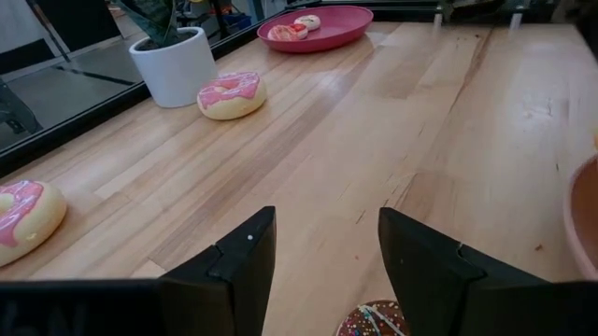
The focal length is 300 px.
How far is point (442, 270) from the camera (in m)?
0.07
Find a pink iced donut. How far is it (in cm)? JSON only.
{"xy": [231, 97], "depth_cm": 33.3}
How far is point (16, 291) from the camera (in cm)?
3.5
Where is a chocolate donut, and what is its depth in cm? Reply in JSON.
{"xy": [375, 320], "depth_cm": 14.0}
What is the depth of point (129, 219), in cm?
24.6
